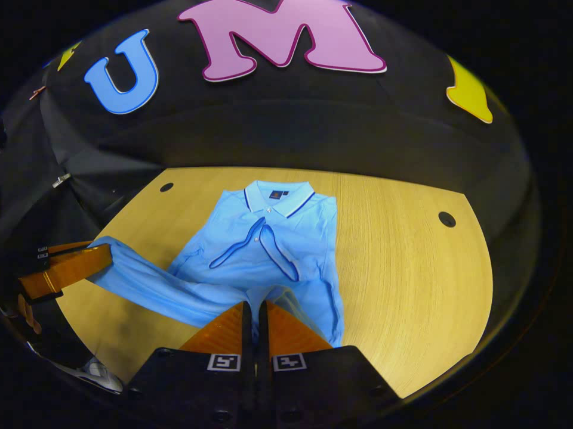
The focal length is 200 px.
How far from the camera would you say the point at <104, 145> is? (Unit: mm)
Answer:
Roughly 477 mm from the viewpoint.
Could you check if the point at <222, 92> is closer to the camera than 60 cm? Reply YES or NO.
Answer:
YES.
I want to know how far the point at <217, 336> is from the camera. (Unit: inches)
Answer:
I'd estimate 3.2 in.
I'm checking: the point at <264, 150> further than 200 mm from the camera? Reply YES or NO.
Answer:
YES.
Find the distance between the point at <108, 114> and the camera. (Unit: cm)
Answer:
33.4 cm, roughly.
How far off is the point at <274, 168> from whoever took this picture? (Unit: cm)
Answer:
The point at <274, 168> sits about 57.7 cm away.
